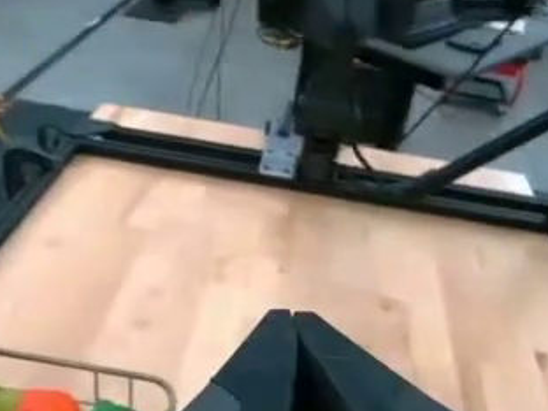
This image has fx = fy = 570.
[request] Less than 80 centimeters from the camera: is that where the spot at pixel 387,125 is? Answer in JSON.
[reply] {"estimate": false}
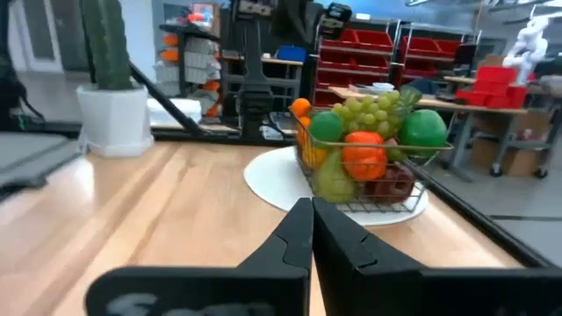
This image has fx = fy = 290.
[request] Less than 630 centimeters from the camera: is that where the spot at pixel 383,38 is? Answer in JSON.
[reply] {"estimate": true}
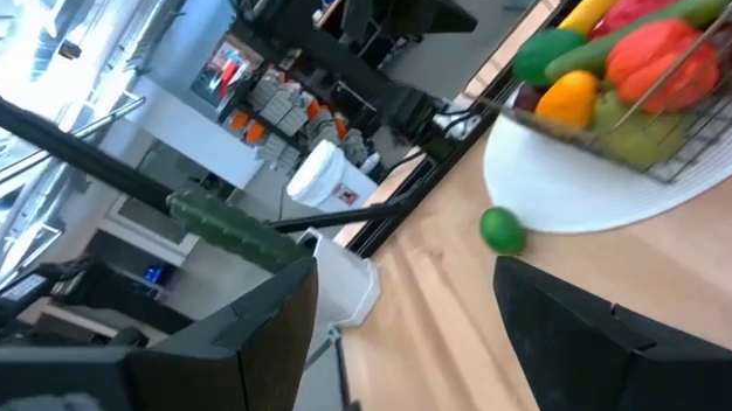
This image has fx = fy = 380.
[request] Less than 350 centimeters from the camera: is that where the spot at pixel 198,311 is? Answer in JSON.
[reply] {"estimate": false}
